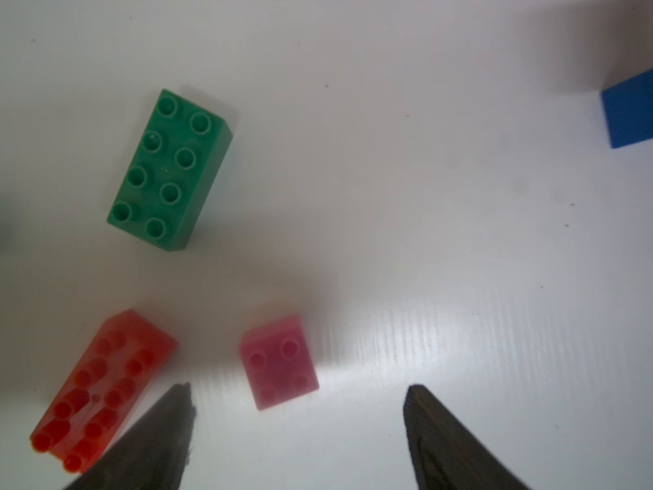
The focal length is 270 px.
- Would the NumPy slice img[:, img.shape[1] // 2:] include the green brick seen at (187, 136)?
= no
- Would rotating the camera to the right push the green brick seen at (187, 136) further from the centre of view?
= yes
